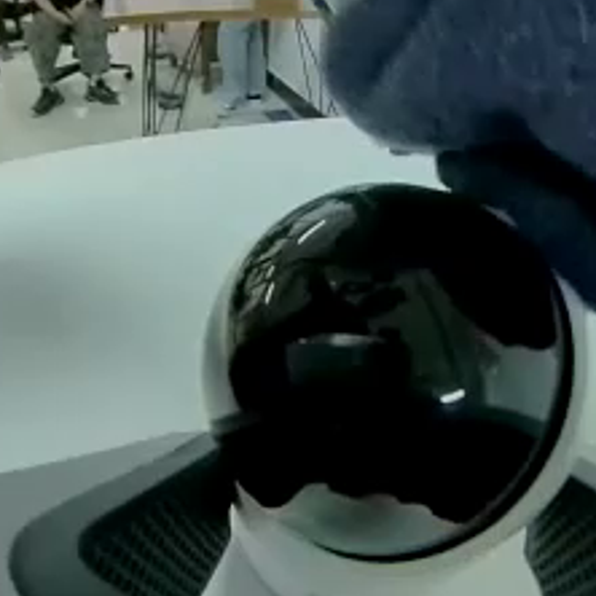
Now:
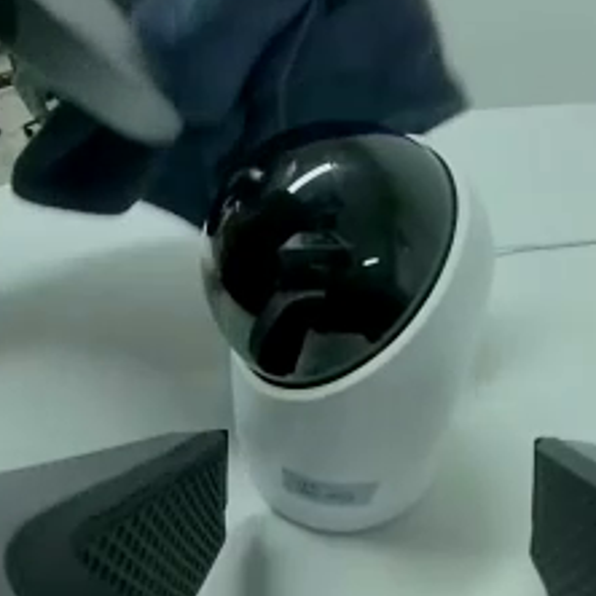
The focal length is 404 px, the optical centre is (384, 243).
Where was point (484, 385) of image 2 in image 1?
hidden
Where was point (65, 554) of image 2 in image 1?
on the gripper
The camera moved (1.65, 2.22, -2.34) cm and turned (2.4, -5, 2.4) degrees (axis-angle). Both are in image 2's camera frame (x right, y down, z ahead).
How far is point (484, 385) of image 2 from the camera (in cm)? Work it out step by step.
Same point in image 1: hidden, so can't triangulate
Estimated depth: about 16.9 cm
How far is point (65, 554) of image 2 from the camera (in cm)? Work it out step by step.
Same point in image 1: it moves with the camera, so can't triangulate
Estimated depth: about 3.7 cm
